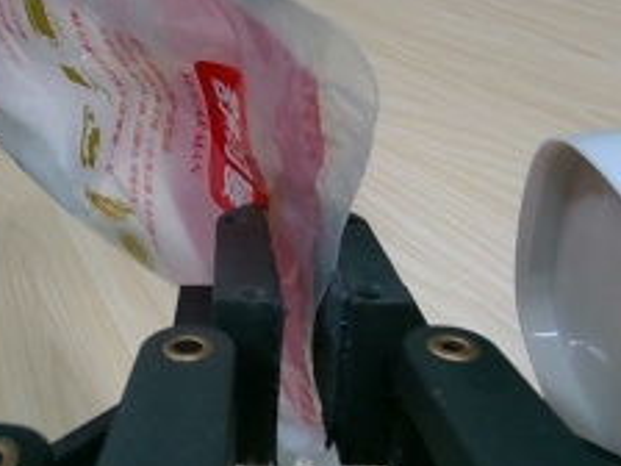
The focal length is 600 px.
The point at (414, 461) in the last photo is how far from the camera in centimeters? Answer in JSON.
{"result_cm": 7.7}
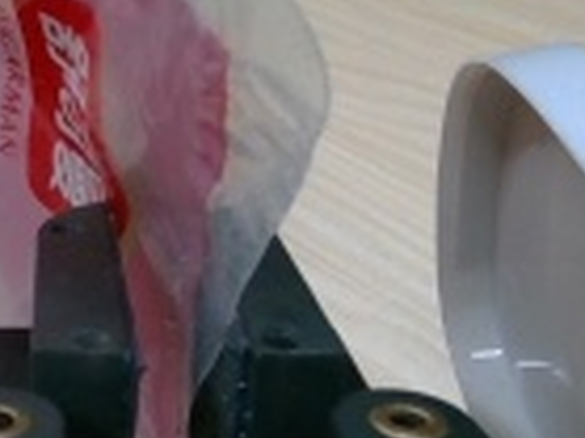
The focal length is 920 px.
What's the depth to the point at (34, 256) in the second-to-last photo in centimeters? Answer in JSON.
{"result_cm": 41.4}
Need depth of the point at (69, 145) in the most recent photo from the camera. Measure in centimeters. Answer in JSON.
{"result_cm": 11.7}
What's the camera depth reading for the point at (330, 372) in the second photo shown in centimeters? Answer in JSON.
{"result_cm": 8.1}
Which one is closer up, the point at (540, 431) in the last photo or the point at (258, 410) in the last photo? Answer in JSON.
{"result": "point at (258, 410) in the last photo"}
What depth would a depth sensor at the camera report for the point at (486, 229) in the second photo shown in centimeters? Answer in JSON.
{"result_cm": 16.9}
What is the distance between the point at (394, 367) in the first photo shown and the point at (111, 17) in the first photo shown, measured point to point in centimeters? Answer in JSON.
{"result_cm": 10.7}
